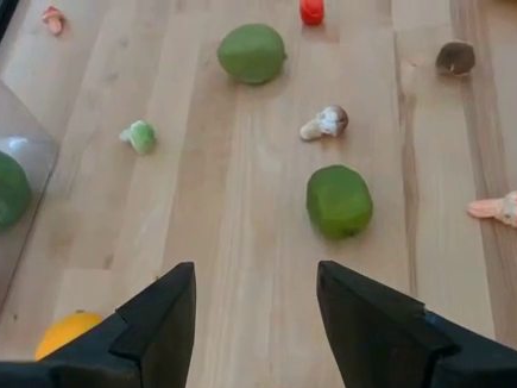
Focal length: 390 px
If I flick the brown-capped toy mushroom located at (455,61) sideways toward whichever left-or-right border of the image is farthest, does it go right or left?

left

Which appears later when sweeping across the photo from right to left, the lime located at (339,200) or the brown-capped toy mushroom?

the lime

Suppose someone pokes the lime so it slides left in the picture; does it go toward the centre or away from the centre of the frame?

toward the centre

If the photo is trimmed a little at a time from the bottom, which of the brown-capped toy mushroom or the lime gets cut off first?

the lime

